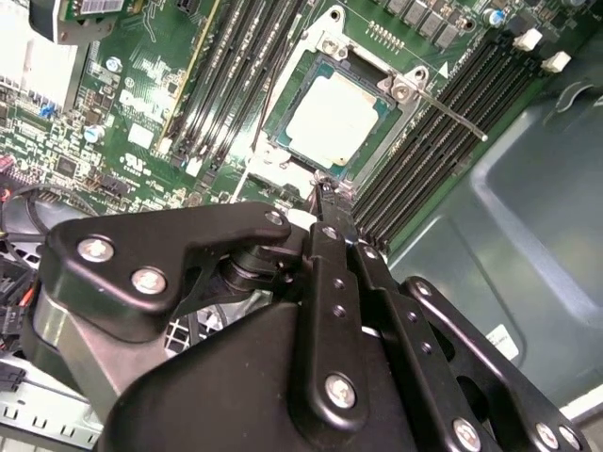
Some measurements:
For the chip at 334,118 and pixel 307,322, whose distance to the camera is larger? the chip at 334,118
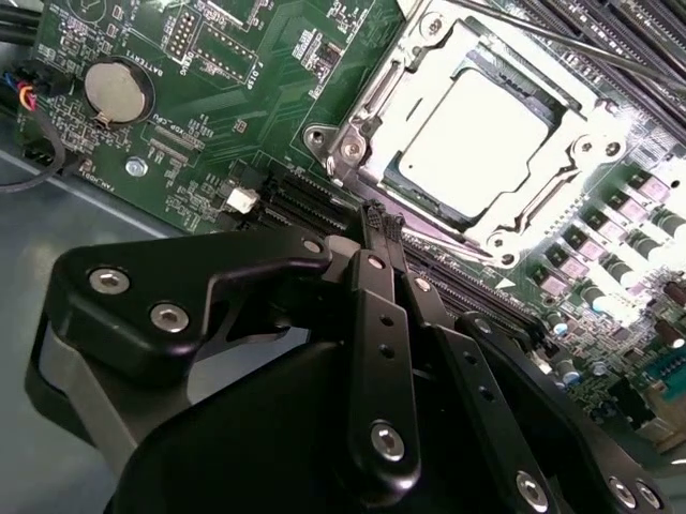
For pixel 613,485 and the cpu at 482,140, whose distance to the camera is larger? the cpu at 482,140
